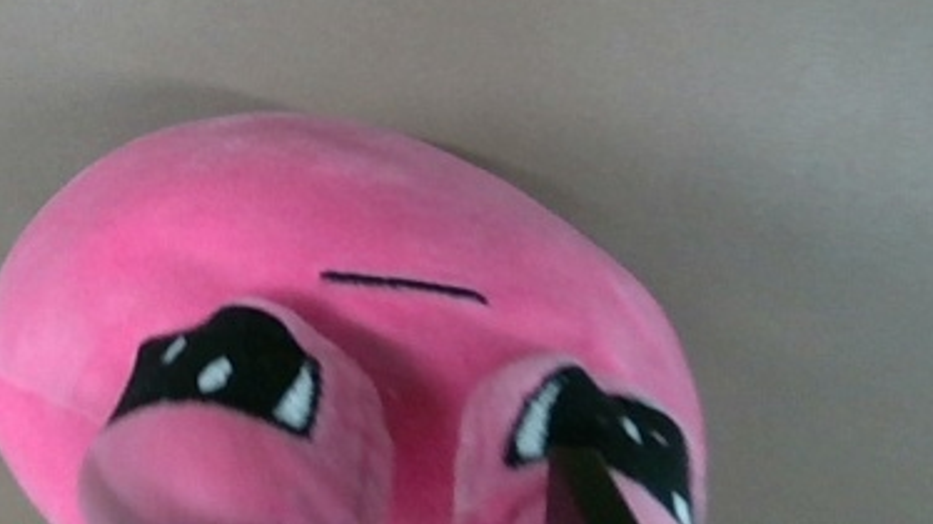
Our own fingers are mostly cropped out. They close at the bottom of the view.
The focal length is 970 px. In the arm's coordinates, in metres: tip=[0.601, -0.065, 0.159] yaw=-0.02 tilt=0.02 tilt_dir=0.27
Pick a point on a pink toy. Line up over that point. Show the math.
Pink toy: at (293, 350)
Going straight down, the gripper lands at: (264, 503)
Error right in the picture ≈ 0.005 m
Error up in the picture ≈ 0.025 m
Picture right, in the arm's axes = (cos(yaw), sin(yaw)) = (cos(-0.02), sin(-0.02)) = (1.000, -0.020)
Picture up, in the arm's axes = (-sin(yaw), cos(yaw)) = (0.020, 1.000)
Move = error right × picture right + error up × picture up = 0.005 × (1.000, -0.020) + 0.025 × (0.020, 1.000) = (0.005, 0.025) m
Goal = tip + move = (0.601, -0.065) + (0.005, 0.025) = (0.606, -0.040) m
Distance to move = √(0.005² + 0.025²) = 0.025 m
Lined up before the move (within 0.02 m)? 0.025 ≥ 0.02, so no
